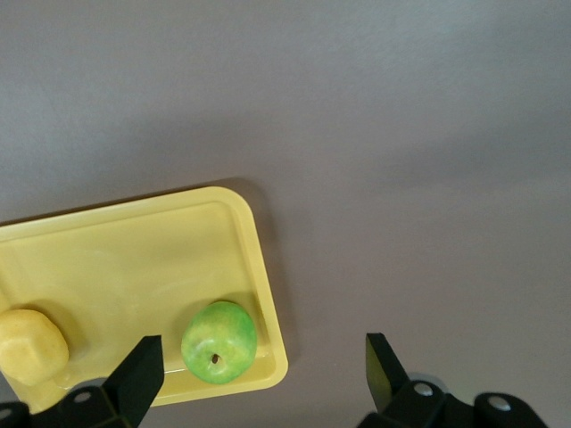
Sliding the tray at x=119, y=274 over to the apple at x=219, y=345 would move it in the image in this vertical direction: down.
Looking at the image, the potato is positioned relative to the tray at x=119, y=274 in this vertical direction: down.
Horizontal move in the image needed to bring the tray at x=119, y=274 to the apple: right.
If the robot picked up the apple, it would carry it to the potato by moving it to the left in the frame.
